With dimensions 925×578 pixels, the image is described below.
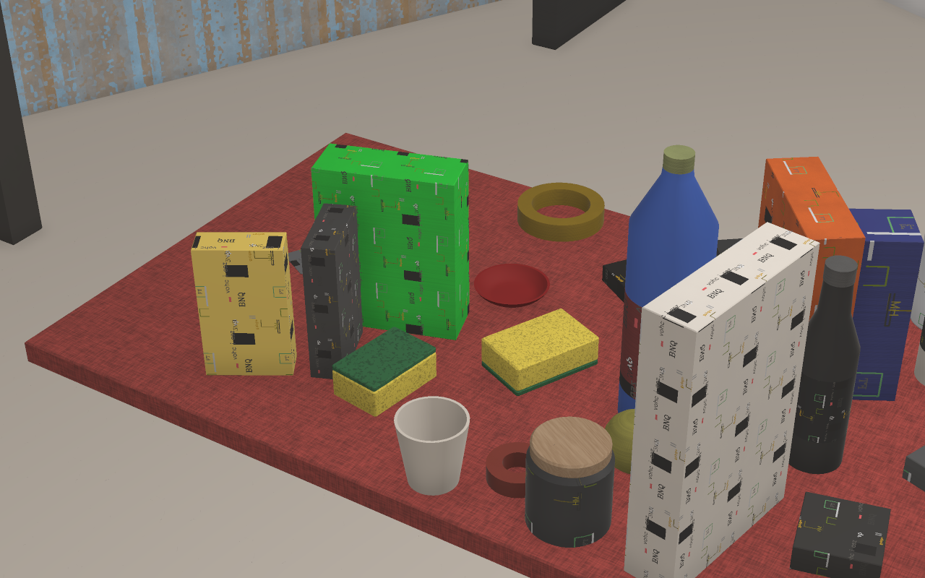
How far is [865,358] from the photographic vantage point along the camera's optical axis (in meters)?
1.579

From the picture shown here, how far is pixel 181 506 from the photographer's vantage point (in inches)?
109.47

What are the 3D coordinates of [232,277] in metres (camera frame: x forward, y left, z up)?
(1.586, 0.244, 0.013)

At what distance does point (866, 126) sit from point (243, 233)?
2840 millimetres

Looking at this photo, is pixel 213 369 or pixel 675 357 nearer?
pixel 675 357

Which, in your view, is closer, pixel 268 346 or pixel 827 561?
pixel 827 561

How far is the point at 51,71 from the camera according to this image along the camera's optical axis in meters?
4.149

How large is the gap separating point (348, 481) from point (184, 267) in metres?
0.465

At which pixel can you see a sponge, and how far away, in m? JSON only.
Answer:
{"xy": [539, 352], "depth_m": 1.625}

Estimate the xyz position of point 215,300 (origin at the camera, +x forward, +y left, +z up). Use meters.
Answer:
(1.602, 0.265, -0.013)

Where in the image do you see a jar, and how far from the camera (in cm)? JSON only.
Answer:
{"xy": [569, 482], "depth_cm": 137.0}

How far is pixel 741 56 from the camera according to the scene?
4468 mm

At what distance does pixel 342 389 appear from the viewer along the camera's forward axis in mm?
1607

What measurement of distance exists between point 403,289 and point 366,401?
162 mm

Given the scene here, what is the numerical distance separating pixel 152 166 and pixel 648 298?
2.654 m

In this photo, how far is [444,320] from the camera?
169.9 cm

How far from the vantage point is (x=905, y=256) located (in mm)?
1509

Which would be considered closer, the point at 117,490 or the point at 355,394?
the point at 355,394

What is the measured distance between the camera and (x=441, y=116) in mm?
4145
